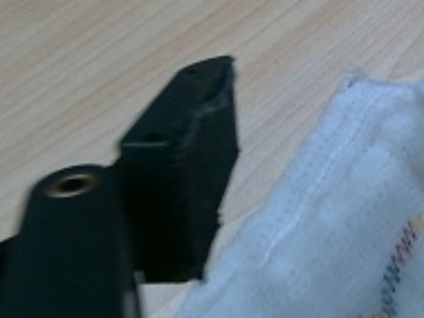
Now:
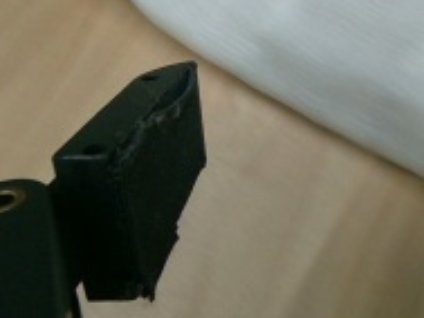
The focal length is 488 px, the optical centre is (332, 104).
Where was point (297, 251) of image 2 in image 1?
out of view
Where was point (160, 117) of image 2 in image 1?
on the gripper
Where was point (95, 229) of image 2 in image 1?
on the gripper
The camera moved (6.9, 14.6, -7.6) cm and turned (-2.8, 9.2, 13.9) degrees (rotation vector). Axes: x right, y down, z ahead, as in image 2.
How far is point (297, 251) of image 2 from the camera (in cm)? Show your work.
Same point in image 1: out of view, so can't triangulate
Estimated depth ≈ 14.1 cm
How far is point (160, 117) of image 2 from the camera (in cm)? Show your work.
Same point in image 1: it moves with the camera, so can't triangulate
Estimated depth ≈ 8.1 cm
